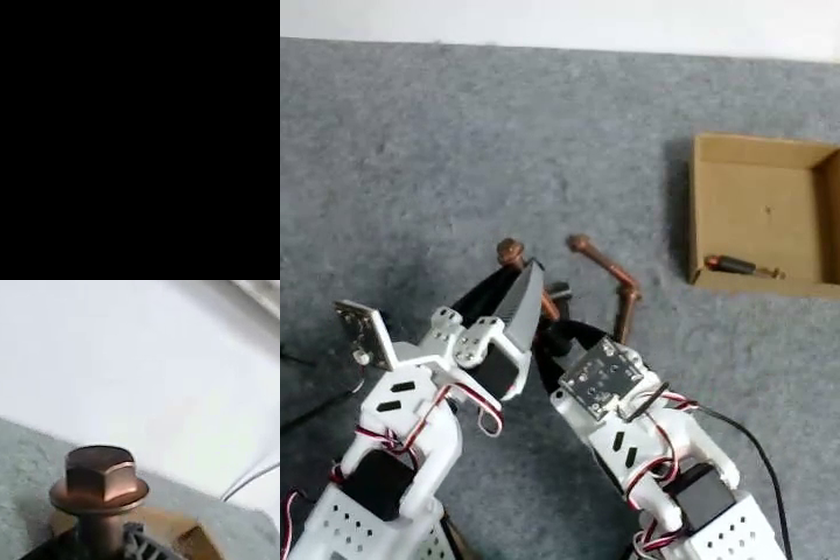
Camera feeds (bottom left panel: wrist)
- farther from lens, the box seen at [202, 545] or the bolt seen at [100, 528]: The box
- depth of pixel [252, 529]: 72.8cm
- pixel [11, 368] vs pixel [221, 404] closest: Pixel [11, 368]
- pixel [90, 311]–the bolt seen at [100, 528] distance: 40.5cm
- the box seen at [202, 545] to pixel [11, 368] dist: 24.4cm
